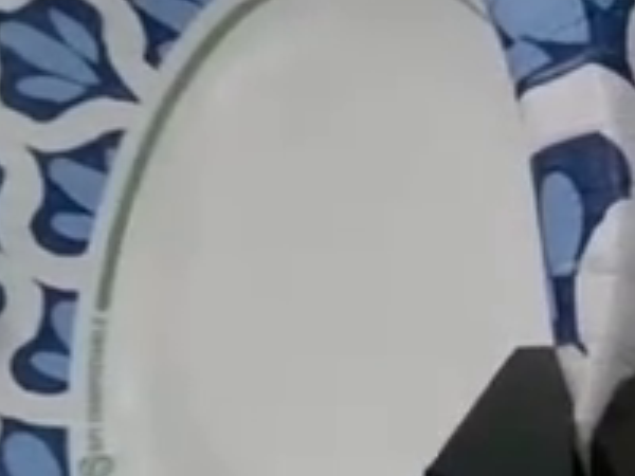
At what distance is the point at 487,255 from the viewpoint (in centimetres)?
16.3

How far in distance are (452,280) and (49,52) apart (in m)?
0.116

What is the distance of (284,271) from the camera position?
211 millimetres

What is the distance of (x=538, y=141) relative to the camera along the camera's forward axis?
10.7 centimetres

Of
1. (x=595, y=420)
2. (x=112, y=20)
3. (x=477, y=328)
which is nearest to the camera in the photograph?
(x=595, y=420)

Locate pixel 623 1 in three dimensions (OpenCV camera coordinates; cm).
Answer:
(3.4, -2.6, 10.9)

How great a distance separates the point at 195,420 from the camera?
0.226m

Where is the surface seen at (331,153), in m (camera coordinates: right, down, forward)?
(0.003, -0.016, 0.202)

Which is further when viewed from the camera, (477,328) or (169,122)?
(169,122)

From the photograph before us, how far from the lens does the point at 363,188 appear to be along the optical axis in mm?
193

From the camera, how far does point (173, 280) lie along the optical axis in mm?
237

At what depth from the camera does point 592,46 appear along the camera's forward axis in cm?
10.5

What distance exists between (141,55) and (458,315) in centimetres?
10.6

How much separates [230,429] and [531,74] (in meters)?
0.128

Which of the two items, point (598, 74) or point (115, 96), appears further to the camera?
point (115, 96)

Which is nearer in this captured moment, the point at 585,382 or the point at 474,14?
the point at 585,382

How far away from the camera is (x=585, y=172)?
0.101 meters

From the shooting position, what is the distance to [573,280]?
0.323 feet

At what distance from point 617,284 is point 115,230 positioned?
171 mm

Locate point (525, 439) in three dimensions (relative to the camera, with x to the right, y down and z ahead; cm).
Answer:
(1.7, 1.6, 8.0)

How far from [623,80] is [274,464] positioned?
12.4 cm

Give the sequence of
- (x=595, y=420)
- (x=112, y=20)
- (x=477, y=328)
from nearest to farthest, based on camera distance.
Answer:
(x=595, y=420)
(x=477, y=328)
(x=112, y=20)

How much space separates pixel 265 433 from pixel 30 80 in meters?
0.097
